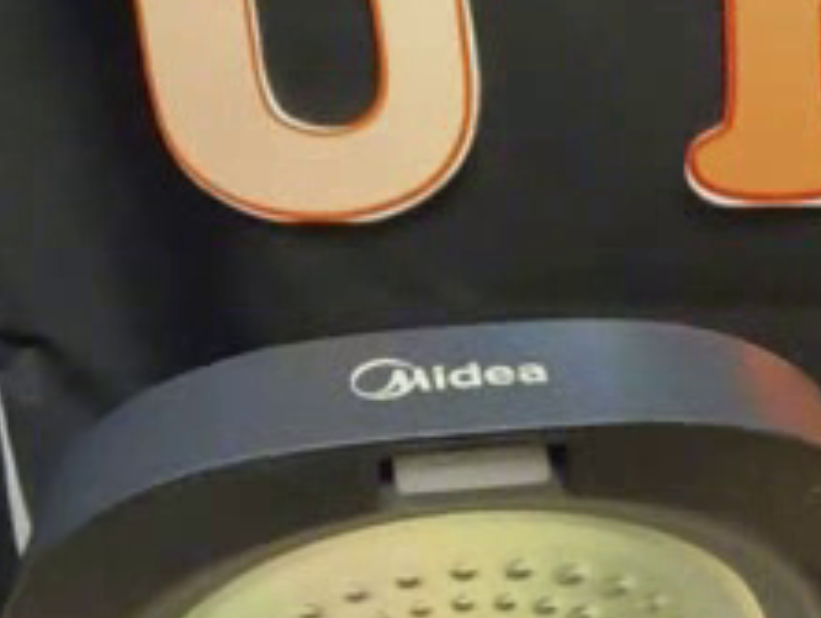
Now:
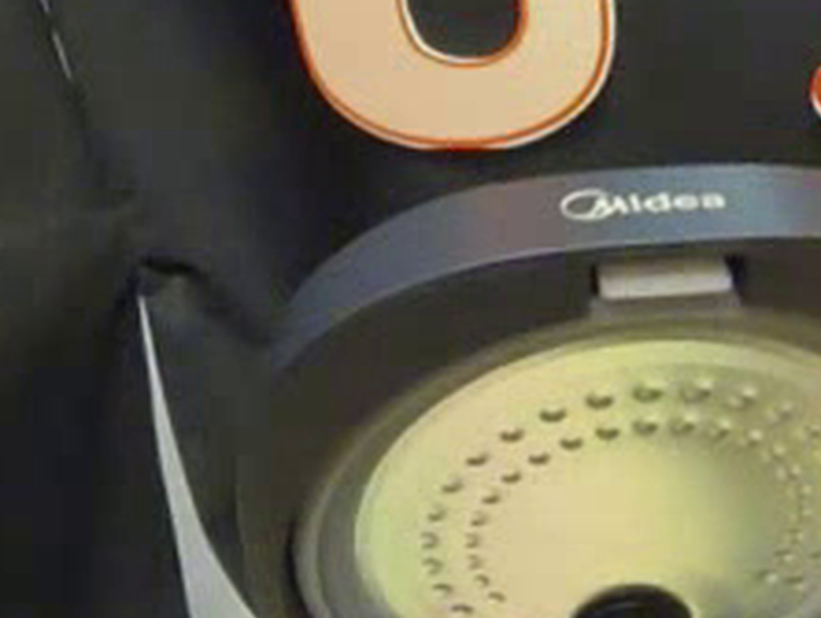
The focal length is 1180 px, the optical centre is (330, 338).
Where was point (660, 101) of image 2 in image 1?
[524, 173]
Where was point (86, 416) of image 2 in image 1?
out of view
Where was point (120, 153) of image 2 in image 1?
out of view
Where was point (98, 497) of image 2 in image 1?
out of view
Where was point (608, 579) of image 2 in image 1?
out of view
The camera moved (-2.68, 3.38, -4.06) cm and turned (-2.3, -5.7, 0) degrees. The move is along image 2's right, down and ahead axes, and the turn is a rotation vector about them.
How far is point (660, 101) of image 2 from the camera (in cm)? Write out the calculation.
Same point in image 1: (524, 173)
Lens distortion: too large to triangulate
Estimated depth ~ 80.1 cm
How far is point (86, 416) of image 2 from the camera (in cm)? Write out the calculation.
Same point in image 1: out of view, so can't triangulate
Estimated depth ~ 111.6 cm
